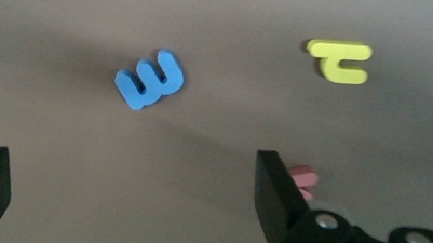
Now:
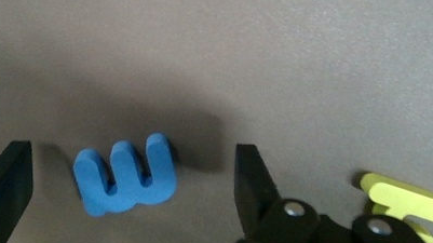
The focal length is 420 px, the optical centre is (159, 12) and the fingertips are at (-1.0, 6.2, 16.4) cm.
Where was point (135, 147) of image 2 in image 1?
[151, 61]
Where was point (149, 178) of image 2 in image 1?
[165, 78]
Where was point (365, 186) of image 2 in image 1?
[309, 47]
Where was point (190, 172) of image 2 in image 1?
[192, 66]
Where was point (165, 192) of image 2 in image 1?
[178, 84]
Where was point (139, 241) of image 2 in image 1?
[171, 120]
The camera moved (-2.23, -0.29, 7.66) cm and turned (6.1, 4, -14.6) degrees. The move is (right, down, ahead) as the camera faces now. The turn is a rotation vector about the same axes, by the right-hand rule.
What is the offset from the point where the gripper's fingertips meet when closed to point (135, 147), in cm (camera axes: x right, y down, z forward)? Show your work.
In image 1: (151, 61)
Lens distortion: small
With the camera's turn undone = (151, 61) rotated by (-6.1, -4, 14.6) degrees = (103, 99)
Shift in y = 99 - 147 = -48 px
Pixels from centre = 99 - 12 = 87 px
Depth = (focal length * move down - pixels from centre * move ahead) / shift = (420 * (-0.29) - 87 * 7.66) / (-48) = (-121.8 - 666.42) / (-48) = -788.22 / (-48) = 16.4 cm
Right of the camera = (x - centre x) * depth / focal length = (135 - 159) * 16.4 / 420 = -0.9 cm
Down from the camera = (y - centre y) * depth / focal length = (147 - 12) * 16.4 / 420 = 5.3 cm
Offset = (right, down, depth) - fingertips = (-0.9, 5.3, 16.4) - (-1.0, 6.2, 16.4) = (0.1, -0.9, 0.0) cm
Between the fingers? yes
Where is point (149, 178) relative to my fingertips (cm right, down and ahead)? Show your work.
In image 1: (165, 78)
Lens distortion: small
With the camera's turn undone = (165, 78) rotated by (-6.1, -4, 14.6) degrees = (113, 120)
Shift in y = 120 - 178 = -58 px
Pixels from centre = 120 - 12 = 108 px
Depth = (focal length * move down - pixels from centre * move ahead) / shift = (420 * (-0.29) - 108 * 7.66) / (-58) = (-121.8 - 827.28) / (-58) = -949.08 / (-58) = 16.4 cm
Right of the camera = (x - centre x) * depth / focal length = (149 - 159) * 16.4 / 420 = -0.4 cm
Down from the camera = (y - centre y) * depth / focal length = (178 - 12) * 16.4 / 420 = 6.5 cm
Offset = (right, down, depth) - fingertips = (-0.4, 6.5, 16.4) - (-1.0, 6.2, 16.4) = (0.6, 0.3, 0.0) cm
Between the fingers? yes
